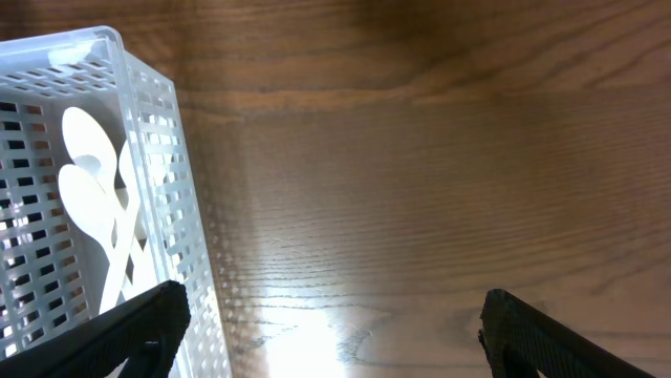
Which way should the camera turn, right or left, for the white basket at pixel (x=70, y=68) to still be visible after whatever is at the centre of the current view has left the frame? left
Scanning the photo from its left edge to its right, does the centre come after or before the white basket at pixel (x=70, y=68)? after
